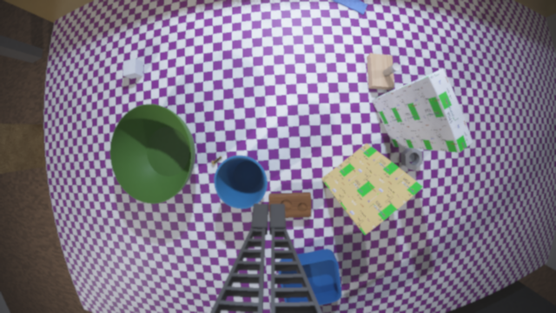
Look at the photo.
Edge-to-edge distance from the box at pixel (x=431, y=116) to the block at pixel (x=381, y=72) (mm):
10
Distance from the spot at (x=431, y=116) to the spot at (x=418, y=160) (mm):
181
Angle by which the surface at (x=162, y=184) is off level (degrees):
55
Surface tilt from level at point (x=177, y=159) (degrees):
0
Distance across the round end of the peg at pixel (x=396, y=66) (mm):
13
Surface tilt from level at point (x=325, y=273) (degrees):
0
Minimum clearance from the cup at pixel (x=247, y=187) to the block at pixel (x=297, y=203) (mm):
20
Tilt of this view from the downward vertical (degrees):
4
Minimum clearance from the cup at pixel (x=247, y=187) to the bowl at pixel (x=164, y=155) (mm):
40
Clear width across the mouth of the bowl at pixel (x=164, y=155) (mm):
164
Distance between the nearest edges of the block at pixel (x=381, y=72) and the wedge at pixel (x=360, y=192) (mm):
104
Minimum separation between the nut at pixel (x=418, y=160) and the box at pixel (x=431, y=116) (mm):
16
